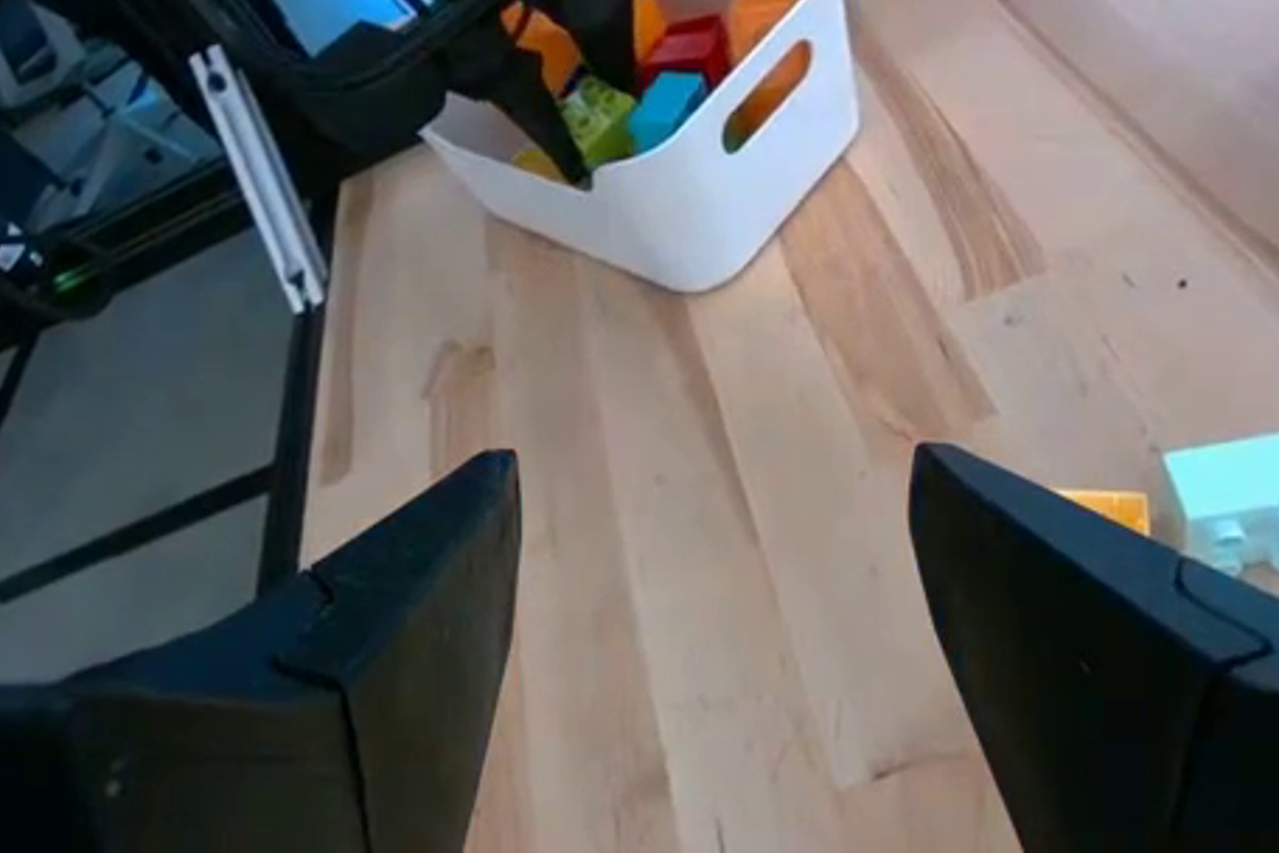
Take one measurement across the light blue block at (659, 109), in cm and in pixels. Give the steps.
Real size: about 3.6 cm
Edge pixels: (633, 136), (696, 72)
Size in pixels = sqrt((696 - 633)^2 + (136 - 72)^2) = 90 px
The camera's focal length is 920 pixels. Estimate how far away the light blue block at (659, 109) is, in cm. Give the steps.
Distance from the camera = focal length * real size / size in pixels = 920 * 3.6 / 90 = 36.8 cm
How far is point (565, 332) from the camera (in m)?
0.40
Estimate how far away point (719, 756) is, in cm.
26.3
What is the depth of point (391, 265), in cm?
48.9
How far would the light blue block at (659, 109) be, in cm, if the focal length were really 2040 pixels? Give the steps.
Distance from the camera = focal length * real size / size in pixels = 2040 * 3.6 / 90 = 81.6 cm
